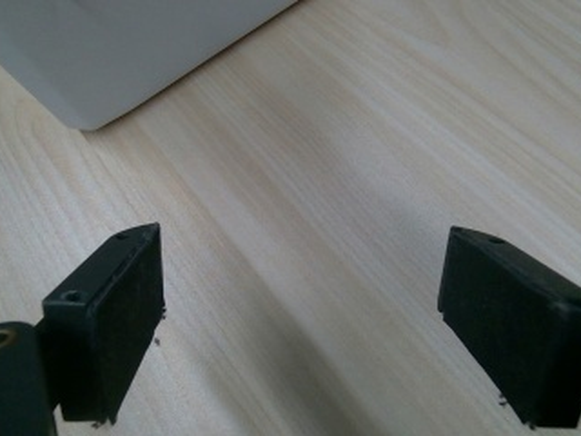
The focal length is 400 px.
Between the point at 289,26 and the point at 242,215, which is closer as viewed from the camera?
the point at 242,215

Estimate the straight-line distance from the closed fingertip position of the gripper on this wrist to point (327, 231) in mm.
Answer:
45

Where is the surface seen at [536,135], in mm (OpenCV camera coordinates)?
(101, -34, 169)

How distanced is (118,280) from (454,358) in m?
0.118

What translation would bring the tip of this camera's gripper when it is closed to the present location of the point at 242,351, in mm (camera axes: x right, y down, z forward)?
(-18, 42, 28)

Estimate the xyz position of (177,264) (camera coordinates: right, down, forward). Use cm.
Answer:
(-4.5, 1.8, 15.1)

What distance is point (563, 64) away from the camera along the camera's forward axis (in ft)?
0.591

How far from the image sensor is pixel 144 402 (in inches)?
5.32

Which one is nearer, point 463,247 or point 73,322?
point 73,322

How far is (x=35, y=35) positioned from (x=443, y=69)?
160 mm

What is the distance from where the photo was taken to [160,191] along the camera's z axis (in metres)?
0.161

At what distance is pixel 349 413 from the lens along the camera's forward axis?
0.442 ft

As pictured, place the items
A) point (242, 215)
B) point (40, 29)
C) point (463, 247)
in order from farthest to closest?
point (242, 215) > point (40, 29) > point (463, 247)

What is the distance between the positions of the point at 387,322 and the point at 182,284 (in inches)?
3.04

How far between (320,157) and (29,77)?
0.361 ft

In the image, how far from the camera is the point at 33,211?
0.159 meters

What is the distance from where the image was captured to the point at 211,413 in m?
0.134

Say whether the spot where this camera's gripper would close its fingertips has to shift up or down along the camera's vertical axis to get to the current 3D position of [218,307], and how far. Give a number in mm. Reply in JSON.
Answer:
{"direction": "down", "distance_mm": 27}

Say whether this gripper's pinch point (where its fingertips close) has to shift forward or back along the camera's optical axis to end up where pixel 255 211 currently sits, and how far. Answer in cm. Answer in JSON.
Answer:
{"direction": "forward", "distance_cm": 4.6}

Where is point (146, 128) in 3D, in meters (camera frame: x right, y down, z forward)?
(-0.064, -0.040, 0.171)

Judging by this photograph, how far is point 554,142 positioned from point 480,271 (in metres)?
0.113

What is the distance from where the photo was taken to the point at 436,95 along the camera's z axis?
0.176 metres

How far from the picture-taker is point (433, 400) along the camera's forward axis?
136 millimetres

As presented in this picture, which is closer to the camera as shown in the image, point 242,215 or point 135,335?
point 135,335

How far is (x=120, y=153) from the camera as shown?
16.7cm

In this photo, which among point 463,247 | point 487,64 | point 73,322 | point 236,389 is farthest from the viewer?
point 487,64

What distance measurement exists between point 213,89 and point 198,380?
12.3 centimetres
